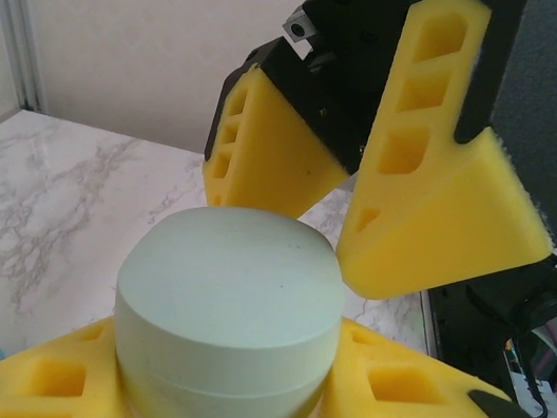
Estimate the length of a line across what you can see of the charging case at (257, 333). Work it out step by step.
Physical span ≈ 3.4 cm
Edge pixels: (115, 315), (337, 344)
Span in pixels = sqrt((337 - 115)^2 + (344 - 315)^2) = 224 px
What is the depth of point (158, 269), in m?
0.066
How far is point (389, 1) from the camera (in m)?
0.118
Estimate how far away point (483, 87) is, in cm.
6.9
